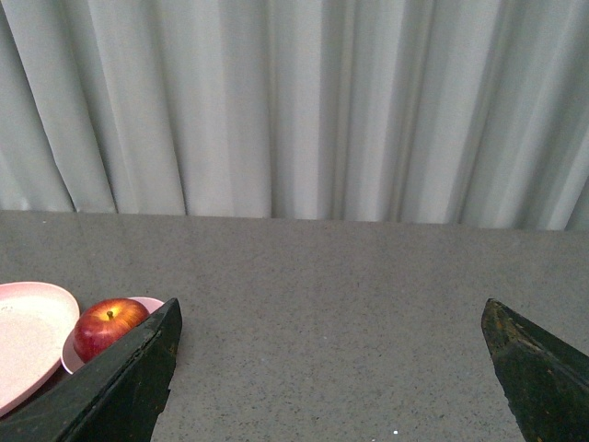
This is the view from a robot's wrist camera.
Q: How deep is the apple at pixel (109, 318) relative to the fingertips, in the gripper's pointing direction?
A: Around 20.6 centimetres forward.
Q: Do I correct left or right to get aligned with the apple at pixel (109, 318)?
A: Pretty sure it's left.
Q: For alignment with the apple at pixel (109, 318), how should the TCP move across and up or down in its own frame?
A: It's 20.4 centimetres left and 20.6 centimetres down.
